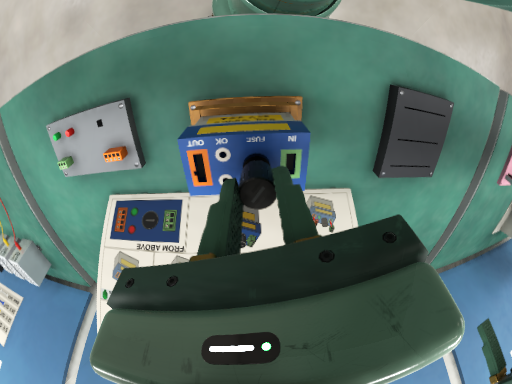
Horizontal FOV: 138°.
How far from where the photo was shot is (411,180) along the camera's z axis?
12.88 inches

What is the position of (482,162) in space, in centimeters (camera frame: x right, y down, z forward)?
(59.8, -7.8, 32.4)

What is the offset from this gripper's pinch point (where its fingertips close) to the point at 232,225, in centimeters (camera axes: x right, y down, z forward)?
(-1.3, 2.3, -4.2)

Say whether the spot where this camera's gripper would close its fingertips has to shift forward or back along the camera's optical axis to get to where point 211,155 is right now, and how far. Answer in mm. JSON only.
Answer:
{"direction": "forward", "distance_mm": 23}

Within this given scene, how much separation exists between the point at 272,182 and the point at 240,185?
2.1 centimetres

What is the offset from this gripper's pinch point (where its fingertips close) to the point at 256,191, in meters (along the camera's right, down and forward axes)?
(-0.001, 0.005, -0.013)

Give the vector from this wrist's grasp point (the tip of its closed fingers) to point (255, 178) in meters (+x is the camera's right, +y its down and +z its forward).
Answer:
(-0.001, -0.003, -0.017)

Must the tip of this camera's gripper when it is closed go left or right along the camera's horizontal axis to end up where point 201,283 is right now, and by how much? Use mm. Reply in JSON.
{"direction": "left", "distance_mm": 18}

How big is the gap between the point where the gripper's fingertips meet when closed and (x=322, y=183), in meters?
0.203

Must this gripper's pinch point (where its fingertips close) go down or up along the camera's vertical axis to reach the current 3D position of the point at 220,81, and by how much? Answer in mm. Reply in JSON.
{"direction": "up", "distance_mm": 130}

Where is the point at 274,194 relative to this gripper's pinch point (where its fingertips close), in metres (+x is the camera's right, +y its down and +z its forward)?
(0.011, 0.007, -0.011)

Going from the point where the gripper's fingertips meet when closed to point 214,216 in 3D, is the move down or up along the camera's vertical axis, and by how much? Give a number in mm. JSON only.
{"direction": "down", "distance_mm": 19}

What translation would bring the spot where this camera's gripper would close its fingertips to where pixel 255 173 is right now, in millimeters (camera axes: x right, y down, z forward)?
(-1, -7, -13)

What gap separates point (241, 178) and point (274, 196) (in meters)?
0.027

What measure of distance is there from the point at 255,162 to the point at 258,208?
0.035 metres

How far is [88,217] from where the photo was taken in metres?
0.358

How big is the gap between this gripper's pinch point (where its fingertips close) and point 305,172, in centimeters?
5.8

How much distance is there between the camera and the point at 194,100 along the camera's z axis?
0.246 m

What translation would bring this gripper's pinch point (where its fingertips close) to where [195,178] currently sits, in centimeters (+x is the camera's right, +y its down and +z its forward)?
(-5.6, -0.7, 3.5)

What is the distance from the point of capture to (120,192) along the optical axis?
0.323m
